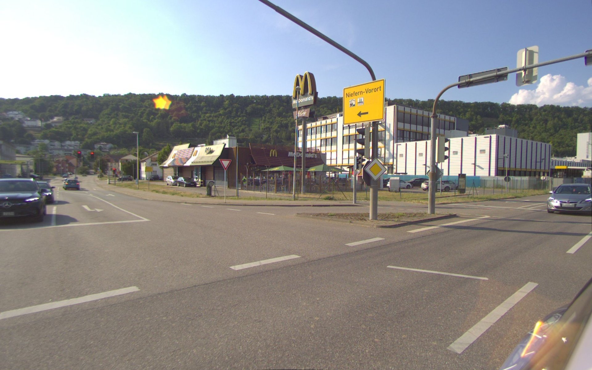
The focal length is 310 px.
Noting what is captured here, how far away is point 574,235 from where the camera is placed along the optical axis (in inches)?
339

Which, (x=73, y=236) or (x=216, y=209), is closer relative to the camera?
(x=73, y=236)

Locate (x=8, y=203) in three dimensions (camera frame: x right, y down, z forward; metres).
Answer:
(-9.81, 0.74, 10.58)

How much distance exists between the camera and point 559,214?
1401cm

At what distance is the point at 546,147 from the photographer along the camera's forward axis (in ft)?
216

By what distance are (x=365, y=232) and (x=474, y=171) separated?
57.6m

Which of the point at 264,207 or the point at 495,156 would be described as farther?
the point at 495,156

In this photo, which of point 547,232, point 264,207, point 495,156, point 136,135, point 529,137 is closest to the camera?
point 547,232

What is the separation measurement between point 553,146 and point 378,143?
3749 cm

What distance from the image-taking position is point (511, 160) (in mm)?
56619

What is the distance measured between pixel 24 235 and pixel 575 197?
21.5 m

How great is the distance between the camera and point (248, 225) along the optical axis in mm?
10538

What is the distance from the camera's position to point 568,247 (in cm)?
695

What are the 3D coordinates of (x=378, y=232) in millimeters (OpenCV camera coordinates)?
(2517, 1426, 8950)

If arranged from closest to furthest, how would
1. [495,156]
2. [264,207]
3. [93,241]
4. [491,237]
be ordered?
[93,241] → [491,237] → [264,207] → [495,156]

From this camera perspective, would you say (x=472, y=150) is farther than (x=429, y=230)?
Yes

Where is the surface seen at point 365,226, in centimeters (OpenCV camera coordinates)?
(247, 145, 1030)

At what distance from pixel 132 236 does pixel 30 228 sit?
4397 mm

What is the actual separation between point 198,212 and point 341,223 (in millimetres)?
8020

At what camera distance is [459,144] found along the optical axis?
59016 millimetres

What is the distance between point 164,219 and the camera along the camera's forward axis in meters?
12.2

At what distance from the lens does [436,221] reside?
11354 mm

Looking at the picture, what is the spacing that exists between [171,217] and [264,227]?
5.27 metres
